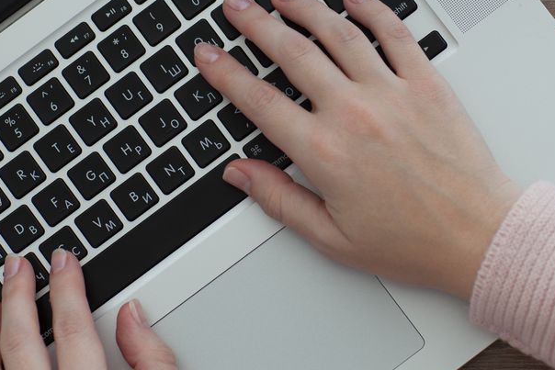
Euclidean distance pixel [402, 103] to the black keyboard key seen at [158, 237] = 0.117 m
the black keyboard key seen at [158, 237] camera depth = 0.497 m
camera-to-pixel [402, 103] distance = 0.499 m
pixel [448, 50] depth (from camera) = 0.506 m
depth to pixel [365, 133] = 0.496 m
est. distance pixel [448, 50] to pixel [365, 133] = 0.051 m
pixel [246, 157] z distance from camera = 0.501 m
